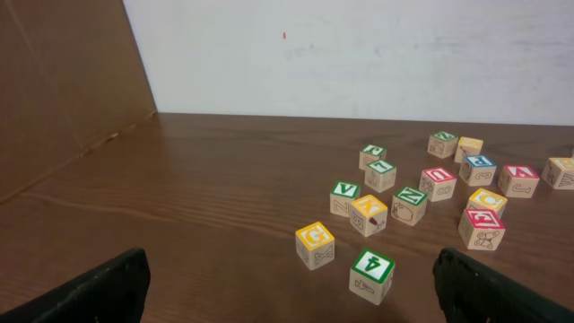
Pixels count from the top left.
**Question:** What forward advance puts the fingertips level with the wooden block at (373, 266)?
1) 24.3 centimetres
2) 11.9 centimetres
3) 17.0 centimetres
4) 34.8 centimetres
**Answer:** 2

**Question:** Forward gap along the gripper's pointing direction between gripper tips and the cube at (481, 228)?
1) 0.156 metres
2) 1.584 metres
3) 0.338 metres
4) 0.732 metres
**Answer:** 1

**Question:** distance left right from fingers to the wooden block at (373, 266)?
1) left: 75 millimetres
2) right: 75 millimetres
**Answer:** 2

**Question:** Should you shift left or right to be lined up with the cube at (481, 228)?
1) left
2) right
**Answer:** 2

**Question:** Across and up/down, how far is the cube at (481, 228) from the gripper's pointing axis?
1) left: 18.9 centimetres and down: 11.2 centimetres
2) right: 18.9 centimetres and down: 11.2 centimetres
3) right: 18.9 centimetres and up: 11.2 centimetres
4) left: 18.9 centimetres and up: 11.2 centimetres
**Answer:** 2

